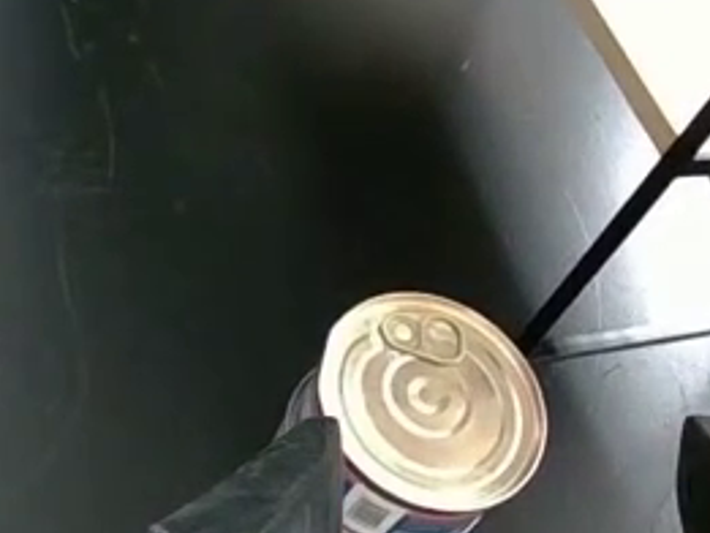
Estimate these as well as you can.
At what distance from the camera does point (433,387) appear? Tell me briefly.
The depth is 0.312m.
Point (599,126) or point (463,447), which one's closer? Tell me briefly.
That would be point (463,447).
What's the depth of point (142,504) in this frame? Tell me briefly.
I'd estimate 0.332m.
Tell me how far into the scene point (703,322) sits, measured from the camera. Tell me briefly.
About 0.490m.
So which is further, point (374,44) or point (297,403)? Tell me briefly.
Point (374,44), by depth.
